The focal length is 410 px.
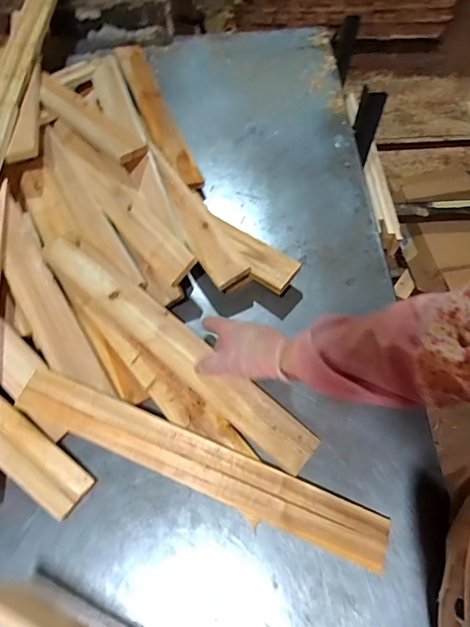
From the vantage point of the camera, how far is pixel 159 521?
1.689 ft

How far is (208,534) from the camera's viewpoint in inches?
20.08

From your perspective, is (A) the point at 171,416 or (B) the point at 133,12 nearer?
(A) the point at 171,416

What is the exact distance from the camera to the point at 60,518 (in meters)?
0.504

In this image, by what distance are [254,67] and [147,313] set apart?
0.671m

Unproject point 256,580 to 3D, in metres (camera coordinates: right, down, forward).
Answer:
(0.025, 0.319, 0.485)

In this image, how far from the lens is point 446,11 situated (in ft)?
5.730

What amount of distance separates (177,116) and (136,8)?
344 mm

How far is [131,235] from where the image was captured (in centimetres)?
66.1

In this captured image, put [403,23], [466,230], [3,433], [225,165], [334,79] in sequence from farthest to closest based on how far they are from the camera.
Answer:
[403,23], [466,230], [334,79], [225,165], [3,433]

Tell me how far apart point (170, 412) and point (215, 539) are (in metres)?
0.167

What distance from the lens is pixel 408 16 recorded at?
1775 millimetres

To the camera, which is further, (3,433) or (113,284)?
(113,284)

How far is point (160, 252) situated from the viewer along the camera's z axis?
63.4 centimetres

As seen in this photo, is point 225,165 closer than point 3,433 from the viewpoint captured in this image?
No

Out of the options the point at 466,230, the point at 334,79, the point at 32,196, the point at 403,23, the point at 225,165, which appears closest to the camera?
the point at 32,196

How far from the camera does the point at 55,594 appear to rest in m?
0.468

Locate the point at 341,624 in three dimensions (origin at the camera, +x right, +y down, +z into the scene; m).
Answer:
(0.121, 0.353, 0.461)

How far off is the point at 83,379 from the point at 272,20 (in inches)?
78.08

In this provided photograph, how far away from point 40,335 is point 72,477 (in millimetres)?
199

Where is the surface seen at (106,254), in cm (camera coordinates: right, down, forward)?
(-20.8, -9.6, 65.2)

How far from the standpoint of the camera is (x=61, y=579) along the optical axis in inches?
18.87

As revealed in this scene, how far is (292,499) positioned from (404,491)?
148 mm
